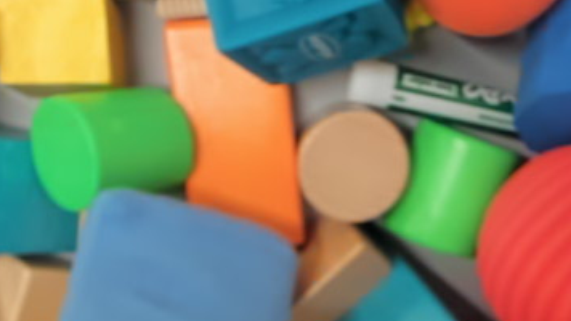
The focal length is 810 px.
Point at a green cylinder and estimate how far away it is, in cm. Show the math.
Location: (125, 138)
Endpoints: (34, 161), (188, 123)
Span in the image = √((188 - 34)² + (161 - 123)²) = 159 px
True span ≈ 5.9 cm
Distance from the camera = focal length · true span / span in the image = 810 · 5.9 / 159 = 30.1 cm
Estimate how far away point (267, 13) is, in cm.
25.3
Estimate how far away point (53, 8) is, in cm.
29.6
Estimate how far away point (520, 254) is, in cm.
27.8
